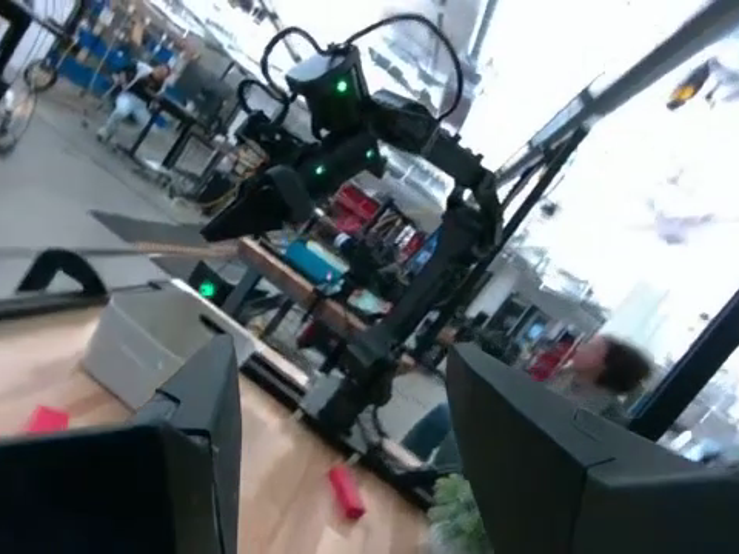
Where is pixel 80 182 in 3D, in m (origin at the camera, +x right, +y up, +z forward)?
(-2.444, 0.802, 4.056)

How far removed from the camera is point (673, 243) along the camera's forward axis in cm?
378.7

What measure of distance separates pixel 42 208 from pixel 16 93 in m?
1.358

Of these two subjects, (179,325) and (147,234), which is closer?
(179,325)

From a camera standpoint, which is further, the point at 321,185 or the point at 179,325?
the point at 179,325

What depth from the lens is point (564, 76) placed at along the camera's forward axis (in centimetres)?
369.5

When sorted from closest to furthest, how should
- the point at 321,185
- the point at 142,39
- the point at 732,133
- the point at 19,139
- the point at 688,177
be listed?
the point at 321,185 < the point at 732,133 < the point at 688,177 < the point at 19,139 < the point at 142,39

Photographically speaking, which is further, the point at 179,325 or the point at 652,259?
the point at 652,259

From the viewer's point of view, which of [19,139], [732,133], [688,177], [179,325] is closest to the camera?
[179,325]

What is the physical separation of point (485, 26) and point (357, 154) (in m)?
3.610

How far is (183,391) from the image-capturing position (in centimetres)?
7.1

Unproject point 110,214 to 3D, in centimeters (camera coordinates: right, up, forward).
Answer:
(-208.8, 50.2, 387.5)

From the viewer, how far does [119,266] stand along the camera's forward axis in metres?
3.157

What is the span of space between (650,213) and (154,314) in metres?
3.918

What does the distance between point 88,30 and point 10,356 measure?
15.611 ft

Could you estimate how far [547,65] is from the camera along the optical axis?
3.670 meters

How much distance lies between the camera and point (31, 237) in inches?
106.33

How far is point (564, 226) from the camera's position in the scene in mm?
3889

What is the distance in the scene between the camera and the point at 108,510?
0.125 ft

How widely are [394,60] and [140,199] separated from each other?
274.1cm

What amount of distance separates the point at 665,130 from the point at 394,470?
3663 millimetres

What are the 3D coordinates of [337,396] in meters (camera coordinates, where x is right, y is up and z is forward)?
(-0.051, -0.190, 0.792)

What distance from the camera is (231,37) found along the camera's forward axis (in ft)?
13.952
